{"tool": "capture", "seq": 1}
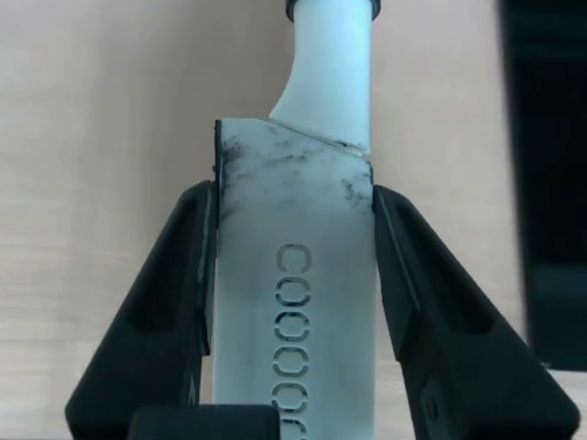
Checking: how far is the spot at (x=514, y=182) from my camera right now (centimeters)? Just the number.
24.1
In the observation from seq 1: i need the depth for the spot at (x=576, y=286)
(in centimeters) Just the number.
23.0
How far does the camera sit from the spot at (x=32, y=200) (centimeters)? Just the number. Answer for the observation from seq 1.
22.4
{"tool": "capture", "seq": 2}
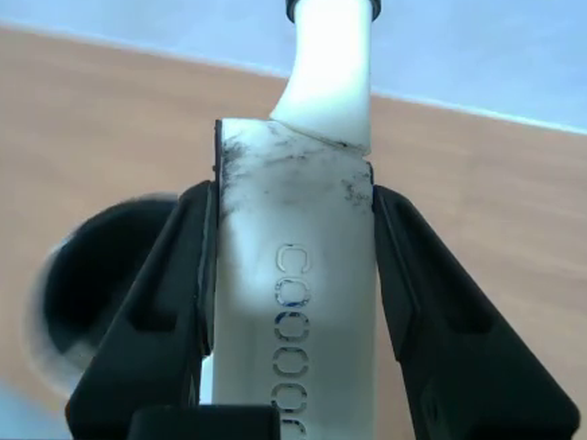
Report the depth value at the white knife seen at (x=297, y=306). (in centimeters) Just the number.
11.9
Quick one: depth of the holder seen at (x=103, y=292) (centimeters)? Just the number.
29.7
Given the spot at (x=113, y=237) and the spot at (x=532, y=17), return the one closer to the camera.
spot at (x=113, y=237)
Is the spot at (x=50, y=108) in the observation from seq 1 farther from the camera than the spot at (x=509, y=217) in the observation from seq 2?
No
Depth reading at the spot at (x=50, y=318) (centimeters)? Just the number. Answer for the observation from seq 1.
20.9
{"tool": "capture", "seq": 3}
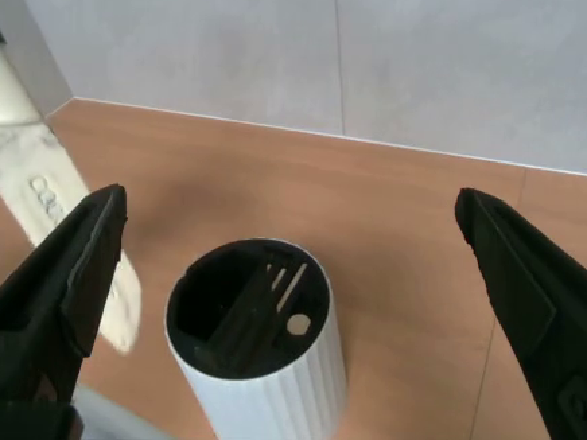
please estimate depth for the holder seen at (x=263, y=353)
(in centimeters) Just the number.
35.2
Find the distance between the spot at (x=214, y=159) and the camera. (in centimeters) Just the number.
91.7
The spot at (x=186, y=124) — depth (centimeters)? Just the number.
101.6
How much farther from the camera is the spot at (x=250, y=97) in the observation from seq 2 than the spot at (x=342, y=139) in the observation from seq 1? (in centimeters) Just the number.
61.4
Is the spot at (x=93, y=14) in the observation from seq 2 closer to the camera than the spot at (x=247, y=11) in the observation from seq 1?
No
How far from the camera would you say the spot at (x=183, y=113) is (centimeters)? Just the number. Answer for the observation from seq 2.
74.6
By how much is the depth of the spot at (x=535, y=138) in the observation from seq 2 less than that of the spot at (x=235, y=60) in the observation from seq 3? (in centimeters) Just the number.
20.8
